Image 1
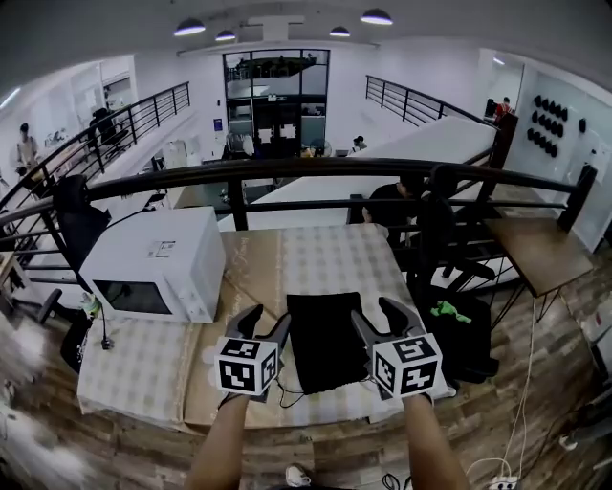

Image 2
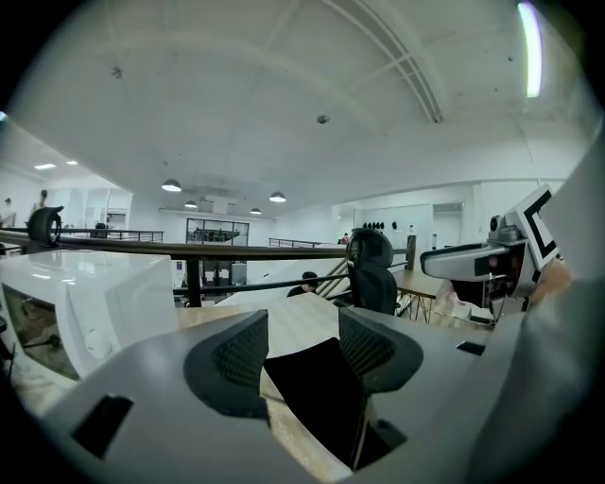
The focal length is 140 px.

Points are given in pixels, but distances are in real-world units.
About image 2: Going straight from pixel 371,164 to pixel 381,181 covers 0.52 m.
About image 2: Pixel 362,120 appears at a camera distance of 2.26 m.
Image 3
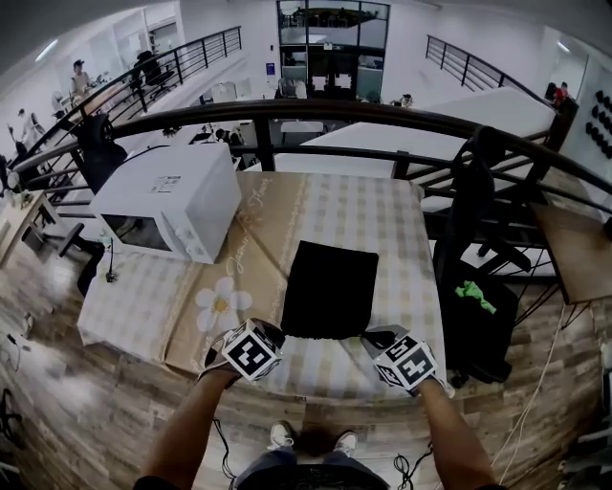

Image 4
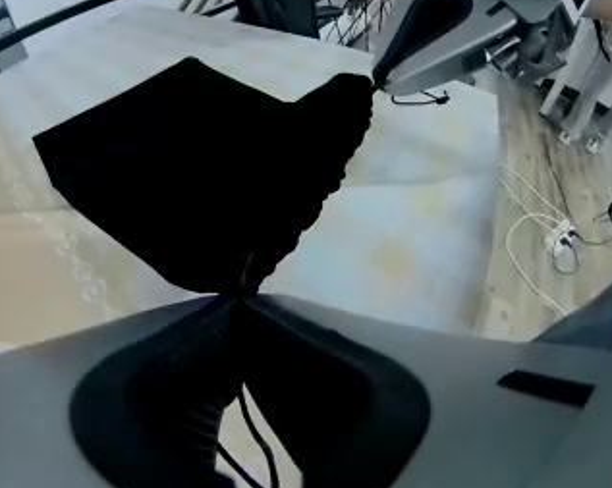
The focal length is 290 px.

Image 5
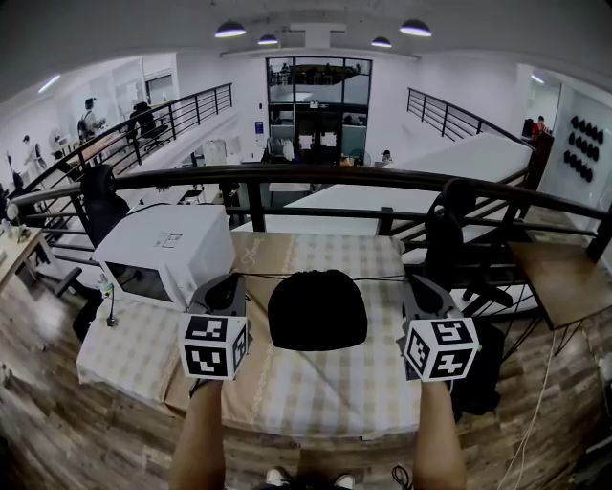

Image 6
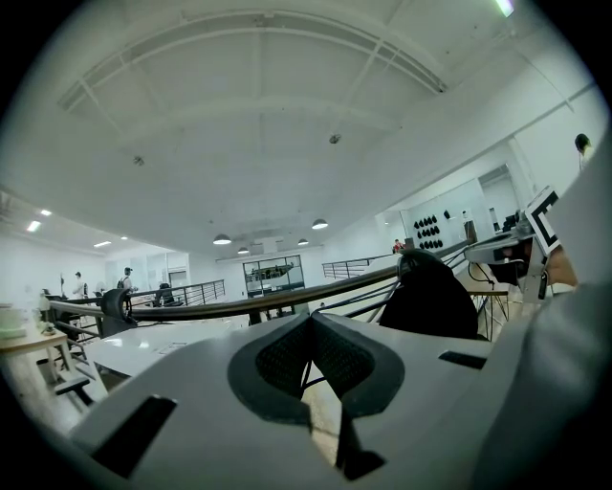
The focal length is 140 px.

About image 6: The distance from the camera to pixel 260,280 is 6.71 m.
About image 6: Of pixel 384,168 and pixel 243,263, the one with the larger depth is pixel 243,263.
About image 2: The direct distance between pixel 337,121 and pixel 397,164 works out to 1.51 m.
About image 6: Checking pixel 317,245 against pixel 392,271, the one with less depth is pixel 392,271.
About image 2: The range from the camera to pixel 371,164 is 2.87 m.
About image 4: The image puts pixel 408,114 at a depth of 0.32 m.
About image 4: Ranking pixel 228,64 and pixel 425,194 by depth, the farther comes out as pixel 228,64.
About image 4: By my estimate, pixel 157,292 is 0.19 m from the camera.
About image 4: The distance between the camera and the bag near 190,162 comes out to 0.23 m.
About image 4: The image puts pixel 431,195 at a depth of 0.26 m.
